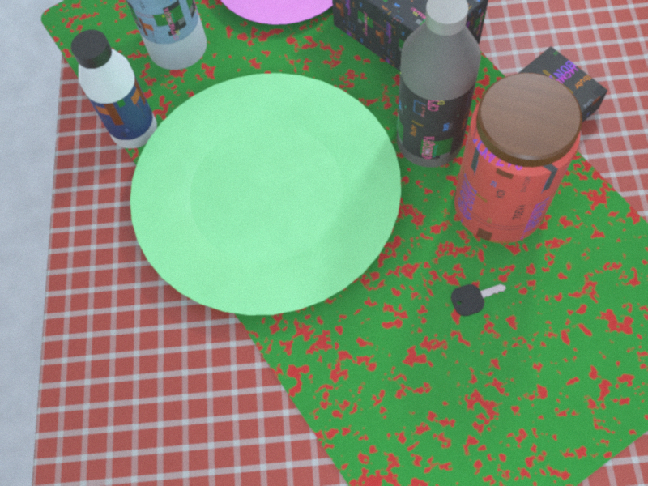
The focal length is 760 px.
The Euclidean distance from the jar seen at column 516, row 155 to the bottle seen at column 112, row 90 measures 34.1 cm.
The camera sees the plate seen at column 266, row 193 at a depth of 69.4 cm.
Of the key seen at column 472, row 298 and the jar seen at column 516, row 155, the one in front from the camera's view is the jar.
In terms of distance to the camera, between the spot at column 428, row 82 and the spot at column 396, row 66 the larger belongs to the spot at column 396, row 66.
The distance from the camera to the bottle seen at column 112, row 90 is 64.5 cm.
Seen from the camera, the spot at column 337, row 234 lies at a depth of 67.0 cm.
The spot at column 17, row 453 appears at a camera distance of 127.1 cm.
